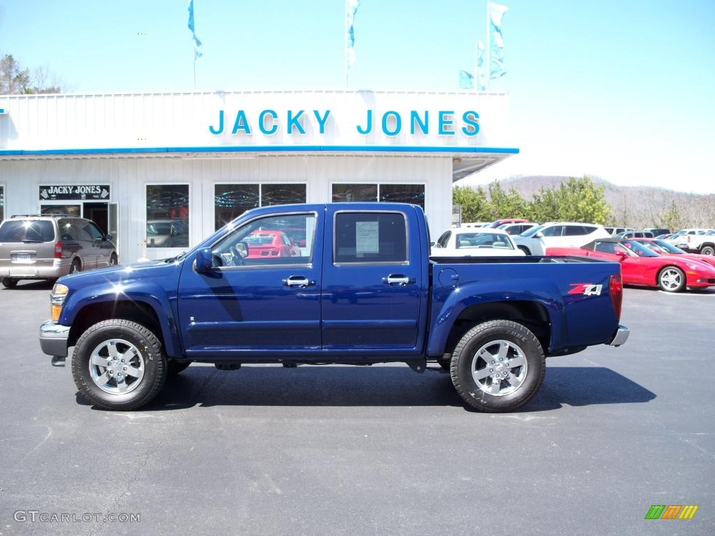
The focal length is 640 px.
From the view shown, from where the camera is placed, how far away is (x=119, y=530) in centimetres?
362

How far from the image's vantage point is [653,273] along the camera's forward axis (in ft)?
53.5

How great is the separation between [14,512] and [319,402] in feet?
9.58

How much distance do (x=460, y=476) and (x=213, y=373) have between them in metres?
3.78

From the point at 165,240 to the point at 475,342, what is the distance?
54.3ft

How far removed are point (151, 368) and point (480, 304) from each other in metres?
3.05

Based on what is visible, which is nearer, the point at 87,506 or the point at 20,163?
the point at 87,506

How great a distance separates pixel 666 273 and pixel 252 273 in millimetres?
13754

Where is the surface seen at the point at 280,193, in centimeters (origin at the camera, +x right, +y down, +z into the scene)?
(-244, -237, 2027)

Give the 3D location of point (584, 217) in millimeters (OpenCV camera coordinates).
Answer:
(19816, -4393, 56000)

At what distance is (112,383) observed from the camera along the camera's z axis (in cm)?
588

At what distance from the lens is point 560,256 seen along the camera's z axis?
282 inches

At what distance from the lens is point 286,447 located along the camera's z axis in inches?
194

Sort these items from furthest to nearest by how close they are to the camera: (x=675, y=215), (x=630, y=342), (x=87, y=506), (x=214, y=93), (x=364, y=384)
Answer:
(x=675, y=215) → (x=214, y=93) → (x=630, y=342) → (x=364, y=384) → (x=87, y=506)

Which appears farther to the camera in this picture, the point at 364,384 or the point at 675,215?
the point at 675,215

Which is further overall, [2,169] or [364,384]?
[2,169]

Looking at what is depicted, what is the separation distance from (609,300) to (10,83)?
54.4 m

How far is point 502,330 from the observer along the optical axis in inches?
225

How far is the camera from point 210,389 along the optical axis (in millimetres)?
6660

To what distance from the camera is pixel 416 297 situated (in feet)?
18.6

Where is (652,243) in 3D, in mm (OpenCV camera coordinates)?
(8086, -667, 17610)

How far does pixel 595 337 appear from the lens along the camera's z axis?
19.3 feet

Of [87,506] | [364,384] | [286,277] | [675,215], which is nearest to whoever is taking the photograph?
[87,506]
